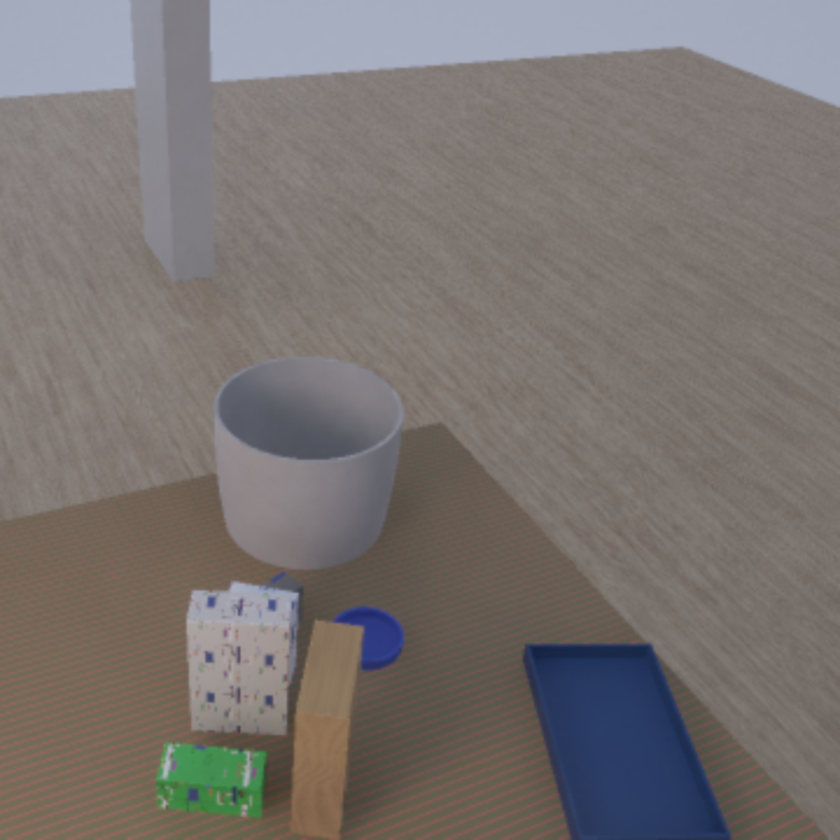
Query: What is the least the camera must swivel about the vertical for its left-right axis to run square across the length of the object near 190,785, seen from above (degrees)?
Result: 86
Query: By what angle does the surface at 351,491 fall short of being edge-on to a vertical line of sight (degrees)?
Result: 2
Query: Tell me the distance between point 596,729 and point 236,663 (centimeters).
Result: 35
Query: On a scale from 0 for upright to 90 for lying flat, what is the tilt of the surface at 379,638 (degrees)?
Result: 89
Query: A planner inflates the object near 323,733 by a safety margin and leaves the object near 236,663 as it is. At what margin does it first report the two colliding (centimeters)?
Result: 2
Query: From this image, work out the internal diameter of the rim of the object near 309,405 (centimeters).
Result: 20
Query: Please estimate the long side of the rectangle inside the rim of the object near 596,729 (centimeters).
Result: 21
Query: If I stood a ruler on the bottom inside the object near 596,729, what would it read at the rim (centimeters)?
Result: 2
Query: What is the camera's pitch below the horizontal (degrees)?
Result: 34
